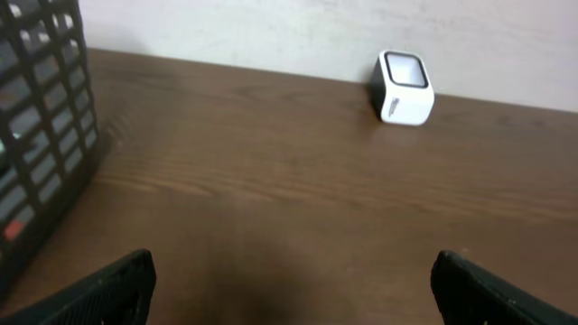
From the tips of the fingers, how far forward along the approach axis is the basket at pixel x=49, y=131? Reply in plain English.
Ignoring sideways offset, the basket at pixel x=49, y=131 is ahead of the fingertips along the gripper's axis by 137 millimeters.

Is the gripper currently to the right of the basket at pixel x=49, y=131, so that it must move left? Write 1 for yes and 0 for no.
1

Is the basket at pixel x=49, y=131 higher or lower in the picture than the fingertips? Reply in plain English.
The basket at pixel x=49, y=131 is higher in the picture.

